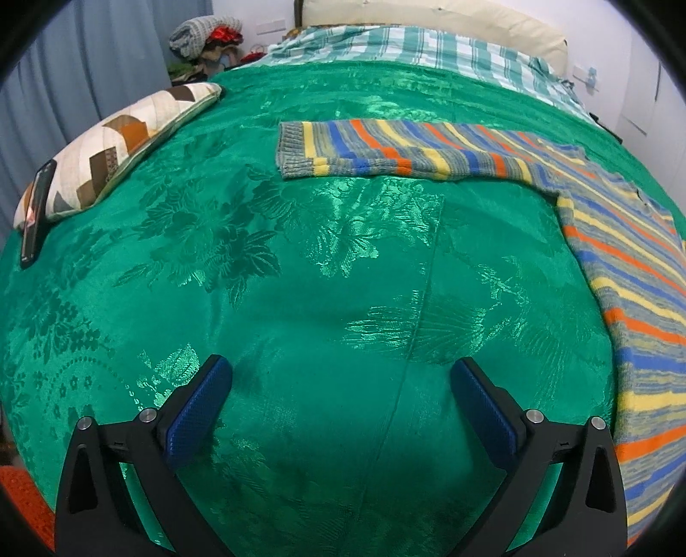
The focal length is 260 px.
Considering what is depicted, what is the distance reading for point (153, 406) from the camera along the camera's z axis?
0.080 m

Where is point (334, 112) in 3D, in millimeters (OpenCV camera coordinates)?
(-5, -189, 251)

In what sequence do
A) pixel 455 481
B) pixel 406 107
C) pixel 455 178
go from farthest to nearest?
1. pixel 406 107
2. pixel 455 178
3. pixel 455 481

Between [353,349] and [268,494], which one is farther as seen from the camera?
[353,349]

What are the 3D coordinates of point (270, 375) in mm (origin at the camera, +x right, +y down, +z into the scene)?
(-25, 35, 91)

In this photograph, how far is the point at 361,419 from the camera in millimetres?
81

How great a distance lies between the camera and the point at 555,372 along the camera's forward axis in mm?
83

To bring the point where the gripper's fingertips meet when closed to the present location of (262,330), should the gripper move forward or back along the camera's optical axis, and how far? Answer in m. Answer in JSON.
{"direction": "back", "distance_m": 0.028}

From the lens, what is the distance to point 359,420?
0.266 feet

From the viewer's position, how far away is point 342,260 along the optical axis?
0.122 metres

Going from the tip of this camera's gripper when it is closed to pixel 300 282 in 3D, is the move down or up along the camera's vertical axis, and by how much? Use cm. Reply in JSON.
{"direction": "up", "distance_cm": 3.5}

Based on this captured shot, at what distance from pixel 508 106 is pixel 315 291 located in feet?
1.740

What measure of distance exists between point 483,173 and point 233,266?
0.178 metres

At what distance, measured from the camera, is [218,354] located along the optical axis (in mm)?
96

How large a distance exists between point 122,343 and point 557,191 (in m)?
0.314

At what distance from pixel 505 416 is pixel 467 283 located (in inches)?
2.63

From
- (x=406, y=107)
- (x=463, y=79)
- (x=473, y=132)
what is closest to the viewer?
(x=473, y=132)

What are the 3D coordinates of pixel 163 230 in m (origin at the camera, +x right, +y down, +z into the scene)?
(-0.116, -0.034, 0.145)

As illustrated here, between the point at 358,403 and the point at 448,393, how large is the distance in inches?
1.32

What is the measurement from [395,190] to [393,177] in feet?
0.046

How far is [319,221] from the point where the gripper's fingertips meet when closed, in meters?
0.068

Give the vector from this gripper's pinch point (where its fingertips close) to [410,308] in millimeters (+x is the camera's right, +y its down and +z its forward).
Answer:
(30, -24, -24)

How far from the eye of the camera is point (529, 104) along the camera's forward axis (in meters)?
0.407

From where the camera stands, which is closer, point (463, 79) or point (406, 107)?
point (406, 107)

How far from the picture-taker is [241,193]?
0.523ft

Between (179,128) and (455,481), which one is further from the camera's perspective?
(179,128)

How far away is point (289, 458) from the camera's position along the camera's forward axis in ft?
0.241
